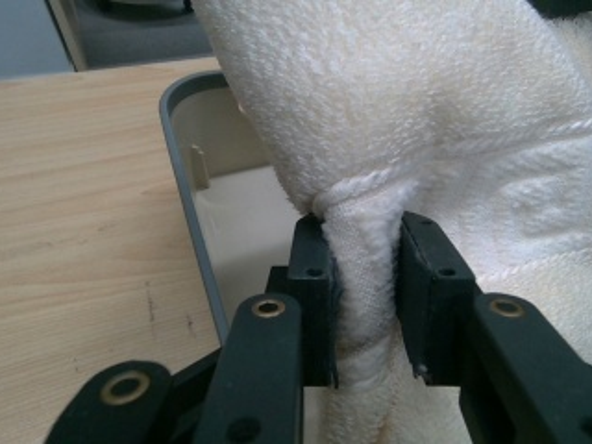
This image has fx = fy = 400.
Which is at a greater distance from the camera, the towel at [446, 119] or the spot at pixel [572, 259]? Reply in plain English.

For the towel at [446, 119] versus the spot at pixel [572, 259], the deeper object is the spot at pixel [572, 259].

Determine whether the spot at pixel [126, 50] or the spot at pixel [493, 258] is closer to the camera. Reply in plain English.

Of the spot at pixel [126, 50] and the spot at pixel [493, 258], nearest the camera position is the spot at pixel [493, 258].

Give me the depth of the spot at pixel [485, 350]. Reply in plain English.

The depth at the spot at pixel [485, 350] is 0.06 meters.

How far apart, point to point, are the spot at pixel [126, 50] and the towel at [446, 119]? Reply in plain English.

Going straight from the spot at pixel [126, 50] to the towel at [446, 119] covers 1.65 meters.

